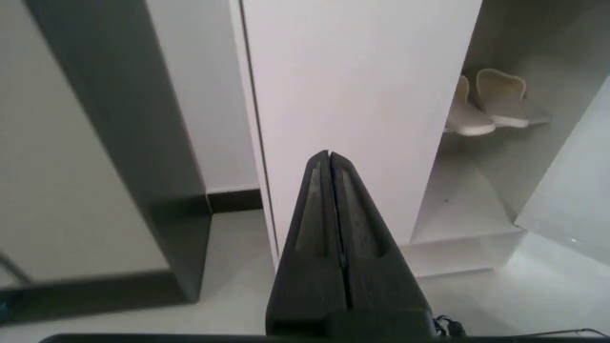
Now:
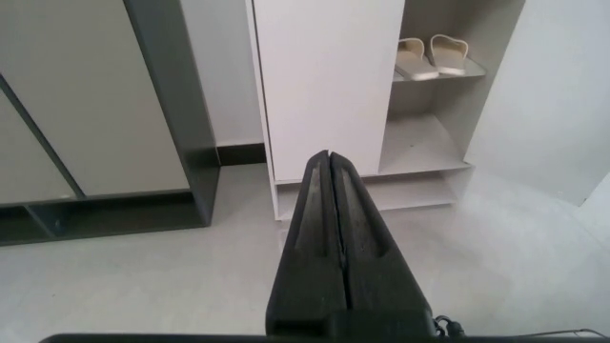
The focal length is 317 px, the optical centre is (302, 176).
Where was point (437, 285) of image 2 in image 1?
out of view
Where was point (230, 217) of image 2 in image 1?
[223, 288]
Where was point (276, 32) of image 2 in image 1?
[282, 87]
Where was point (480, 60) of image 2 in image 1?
[541, 101]
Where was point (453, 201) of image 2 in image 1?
[496, 266]
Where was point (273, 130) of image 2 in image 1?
[276, 203]
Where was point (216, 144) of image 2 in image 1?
[206, 191]
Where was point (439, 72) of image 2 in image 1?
[496, 125]
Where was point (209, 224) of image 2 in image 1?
[196, 299]
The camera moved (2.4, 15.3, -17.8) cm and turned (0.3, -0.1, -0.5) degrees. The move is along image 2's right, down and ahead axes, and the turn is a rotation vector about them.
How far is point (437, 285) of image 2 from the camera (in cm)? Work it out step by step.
In image 1: out of view, so can't triangulate
Depth ~ 77.8 cm
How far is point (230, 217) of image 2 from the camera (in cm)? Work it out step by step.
In image 1: (223, 288)
Lens distortion: small
With the camera's turn undone = (223, 288) rotated by (-0.3, 0.1, 0.5) degrees = (222, 289)
Disparity in y = 289 - 217 = 72 px
Pixels from centre = 289 - 176 = 113 px
Depth = (focal length * move down - pixels from centre * move ahead) / disparity = (317 * 15.3 - 113 * (-17.8)) / 72 = (4850.1 - (-2011.4)) / 72 = 6861.5 / 72 = 95.3 cm
